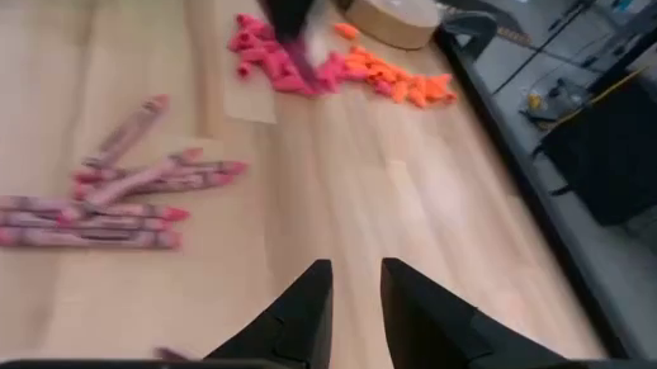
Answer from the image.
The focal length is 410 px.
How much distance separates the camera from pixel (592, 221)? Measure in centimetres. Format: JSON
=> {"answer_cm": 213.4}
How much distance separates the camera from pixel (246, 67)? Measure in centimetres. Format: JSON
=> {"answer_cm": 34.1}
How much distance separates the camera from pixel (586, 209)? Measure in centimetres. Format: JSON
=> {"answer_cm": 215.6}
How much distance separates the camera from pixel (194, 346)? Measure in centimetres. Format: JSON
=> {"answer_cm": 20.2}
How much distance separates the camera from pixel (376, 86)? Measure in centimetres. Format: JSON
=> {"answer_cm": 41.6}
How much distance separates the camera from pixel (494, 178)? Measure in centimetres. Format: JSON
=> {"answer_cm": 41.6}
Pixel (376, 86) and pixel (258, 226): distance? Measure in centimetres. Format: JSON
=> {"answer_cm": 21.8}
